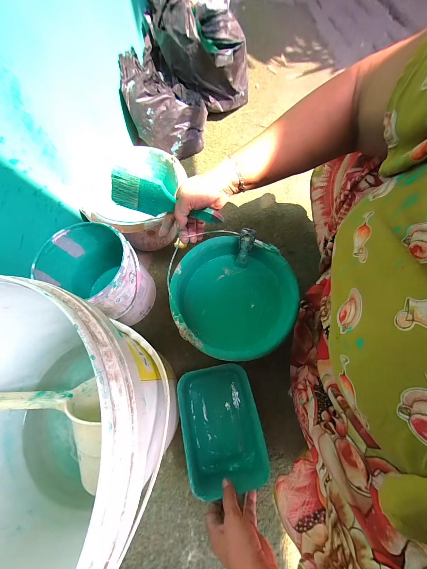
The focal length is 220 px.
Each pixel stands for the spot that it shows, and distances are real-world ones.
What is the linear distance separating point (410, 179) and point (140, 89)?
777 mm

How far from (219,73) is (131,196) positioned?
67.9 cm

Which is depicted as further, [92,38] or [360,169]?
[92,38]

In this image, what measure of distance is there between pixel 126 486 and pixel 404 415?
203 millimetres

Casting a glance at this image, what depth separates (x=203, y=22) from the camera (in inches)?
28.51

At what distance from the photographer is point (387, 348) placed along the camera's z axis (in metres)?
0.169

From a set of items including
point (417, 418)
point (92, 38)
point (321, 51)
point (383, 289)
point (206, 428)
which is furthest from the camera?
point (321, 51)

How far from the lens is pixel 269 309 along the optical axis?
44.1 centimetres

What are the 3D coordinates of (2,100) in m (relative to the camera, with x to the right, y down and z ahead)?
(-0.343, -0.299, 0.357)

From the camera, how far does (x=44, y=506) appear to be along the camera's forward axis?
1.122 feet

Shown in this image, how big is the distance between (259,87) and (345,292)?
1164 mm

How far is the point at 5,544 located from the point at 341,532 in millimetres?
399

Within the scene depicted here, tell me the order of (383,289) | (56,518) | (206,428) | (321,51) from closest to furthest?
(383,289), (56,518), (206,428), (321,51)

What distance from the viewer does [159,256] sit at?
2.073ft

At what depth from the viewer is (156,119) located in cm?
68.6

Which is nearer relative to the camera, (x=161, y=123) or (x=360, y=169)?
(x=360, y=169)

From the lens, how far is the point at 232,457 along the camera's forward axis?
447 millimetres

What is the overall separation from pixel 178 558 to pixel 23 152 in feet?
2.594

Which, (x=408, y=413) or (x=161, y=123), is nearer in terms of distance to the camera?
(x=408, y=413)

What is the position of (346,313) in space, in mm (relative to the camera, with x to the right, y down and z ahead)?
(132, 28, 218)

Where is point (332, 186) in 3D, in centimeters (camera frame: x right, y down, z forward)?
(24.9, -20.6, 46.0)

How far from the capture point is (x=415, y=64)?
0.204 m

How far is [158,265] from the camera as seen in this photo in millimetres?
620
